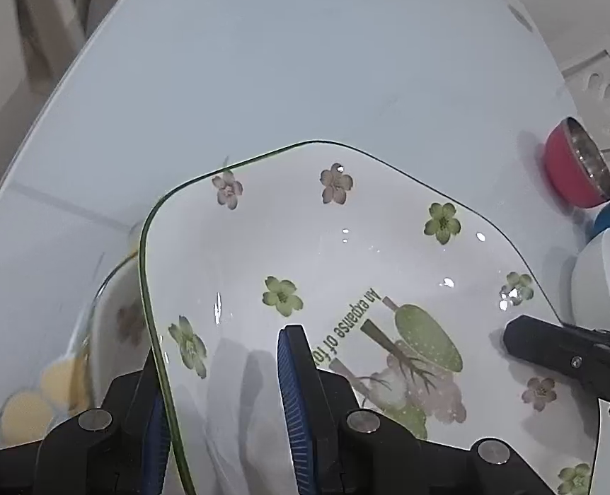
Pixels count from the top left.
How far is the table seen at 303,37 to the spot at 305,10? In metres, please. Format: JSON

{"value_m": 0.051}

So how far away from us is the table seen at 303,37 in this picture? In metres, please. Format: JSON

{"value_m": 0.391}

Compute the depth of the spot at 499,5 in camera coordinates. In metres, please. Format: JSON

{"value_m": 0.754}

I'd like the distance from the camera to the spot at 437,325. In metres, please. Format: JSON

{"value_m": 0.208}

